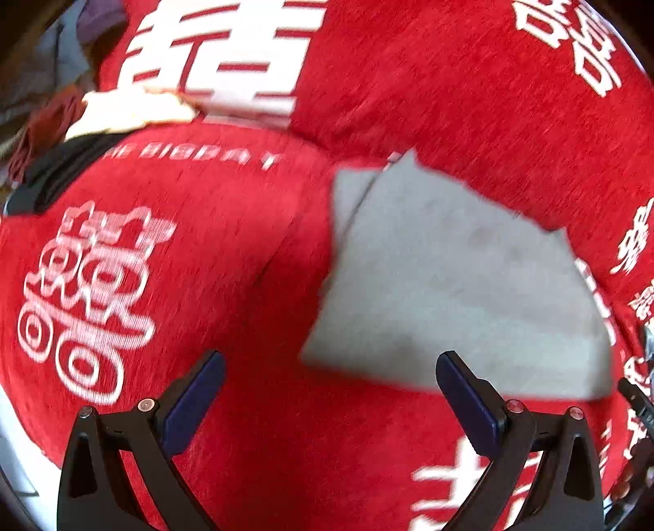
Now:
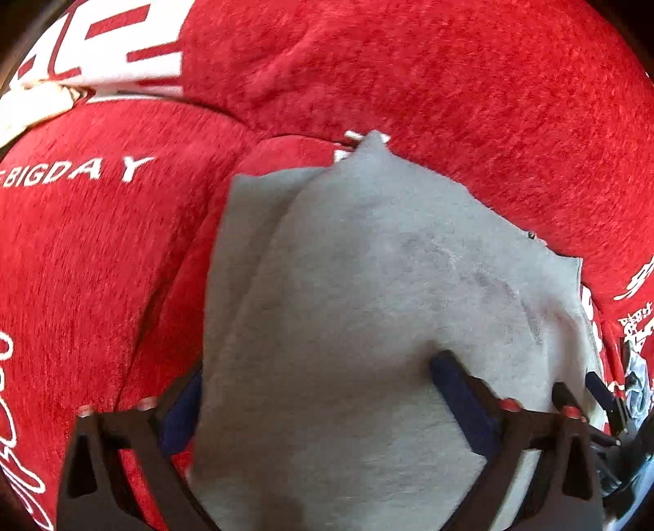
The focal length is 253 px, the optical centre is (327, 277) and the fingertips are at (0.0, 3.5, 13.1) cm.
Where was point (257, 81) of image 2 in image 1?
[339, 122]
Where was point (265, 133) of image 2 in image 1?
[340, 156]
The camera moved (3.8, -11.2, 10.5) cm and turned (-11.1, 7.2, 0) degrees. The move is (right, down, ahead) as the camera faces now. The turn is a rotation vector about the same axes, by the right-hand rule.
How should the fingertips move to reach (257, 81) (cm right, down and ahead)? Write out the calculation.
In image 1: (339, 122)
Lens distortion: too large to triangulate
Depth by eye ≈ 15.2 cm
Right of the camera ≈ -5.6 cm
Down from the camera ≈ -15.9 cm
From the fingertips = (right, down, depth) - fingertips = (-5.6, -15.9, 15.2) - (0.0, 3.5, 13.1) = (-5.6, -19.4, 2.1) cm
Between the fingers? no
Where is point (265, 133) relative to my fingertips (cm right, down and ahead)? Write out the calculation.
In image 1: (340, 156)
Lens distortion: too large to triangulate
Depth by eye ≈ 20.6 cm
Right of the camera ≈ -5.8 cm
Down from the camera ≈ -13.7 cm
From the fingertips = (right, down, depth) - fingertips = (-5.8, -13.7, 20.6) - (0.0, 3.5, 13.1) = (-5.8, -17.2, 7.5) cm
Between the fingers? no
